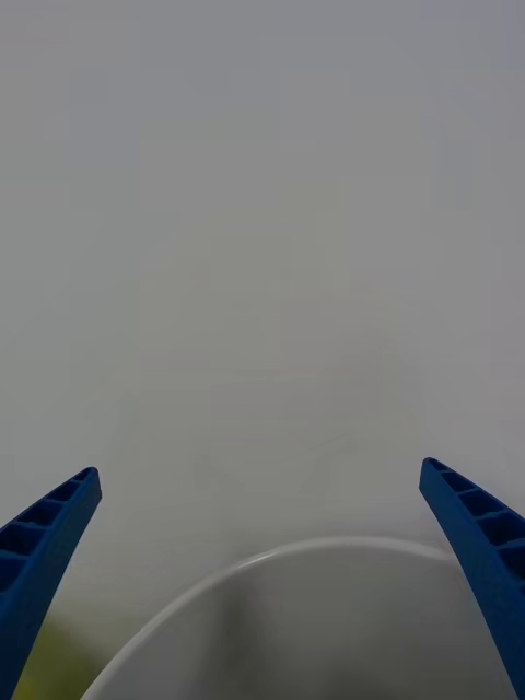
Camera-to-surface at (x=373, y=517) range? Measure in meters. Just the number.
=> 0.221
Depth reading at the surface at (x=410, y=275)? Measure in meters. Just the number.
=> 0.191
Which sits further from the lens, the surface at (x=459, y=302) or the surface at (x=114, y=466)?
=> surface at (x=114, y=466)
